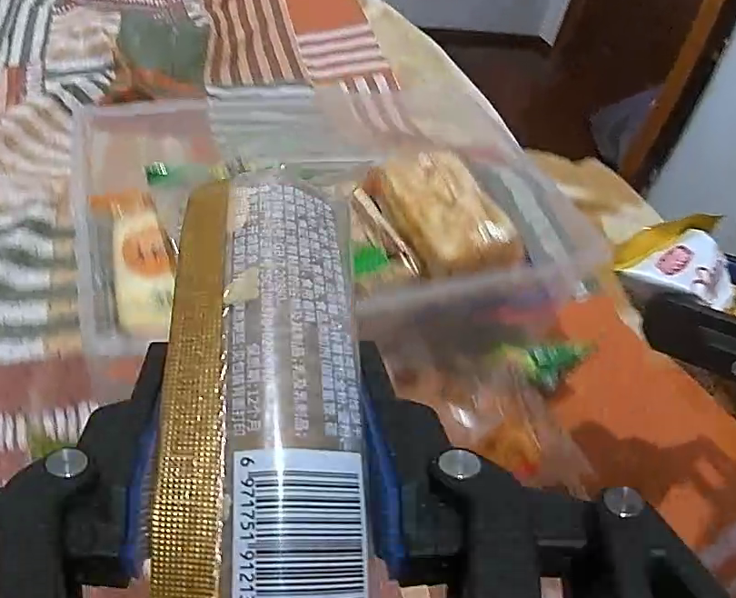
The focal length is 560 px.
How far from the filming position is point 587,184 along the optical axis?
461 mm

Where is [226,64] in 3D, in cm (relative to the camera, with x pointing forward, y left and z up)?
(58.9, 15.9, 26.9)

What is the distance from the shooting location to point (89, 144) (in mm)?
252

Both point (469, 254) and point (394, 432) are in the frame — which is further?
point (469, 254)

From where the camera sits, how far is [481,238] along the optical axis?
0.809 feet

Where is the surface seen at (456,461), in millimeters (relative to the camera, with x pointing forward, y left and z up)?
(85, -14, -26)

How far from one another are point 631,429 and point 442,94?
465 millimetres

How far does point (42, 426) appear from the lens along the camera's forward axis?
22.5 centimetres

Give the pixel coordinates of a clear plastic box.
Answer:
(555,254)

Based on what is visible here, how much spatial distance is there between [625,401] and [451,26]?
2071 mm

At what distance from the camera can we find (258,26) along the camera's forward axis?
640 mm

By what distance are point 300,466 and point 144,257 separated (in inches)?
7.25

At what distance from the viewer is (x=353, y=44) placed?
643 millimetres

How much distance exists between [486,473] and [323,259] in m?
0.048

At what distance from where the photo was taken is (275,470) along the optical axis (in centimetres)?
8.1

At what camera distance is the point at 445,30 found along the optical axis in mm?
2023

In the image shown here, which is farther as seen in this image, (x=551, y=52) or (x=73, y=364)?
(x=551, y=52)

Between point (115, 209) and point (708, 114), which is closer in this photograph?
point (115, 209)
